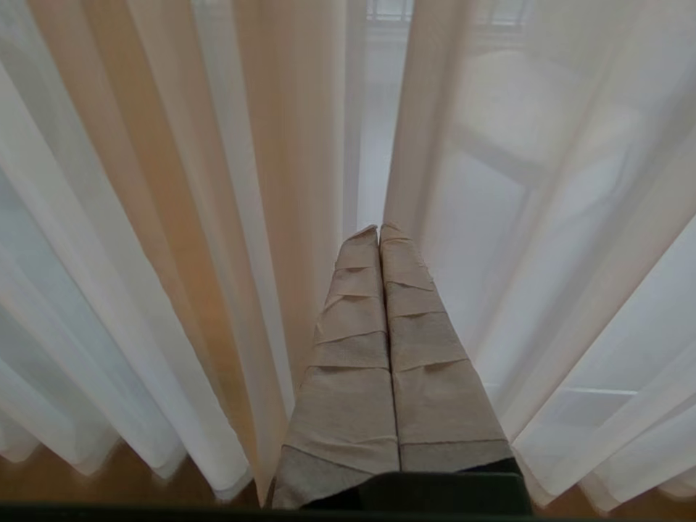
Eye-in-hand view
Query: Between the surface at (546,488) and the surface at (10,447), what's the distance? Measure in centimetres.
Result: 123.7 centimetres
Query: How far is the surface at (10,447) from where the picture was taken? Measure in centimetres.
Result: 107.4 centimetres
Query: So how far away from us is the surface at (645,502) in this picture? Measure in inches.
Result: 40.1 inches
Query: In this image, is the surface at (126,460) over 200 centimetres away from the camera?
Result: no
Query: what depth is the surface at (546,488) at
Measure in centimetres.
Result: 102.2 centimetres
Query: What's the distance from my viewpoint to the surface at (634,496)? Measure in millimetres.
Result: 995 millimetres
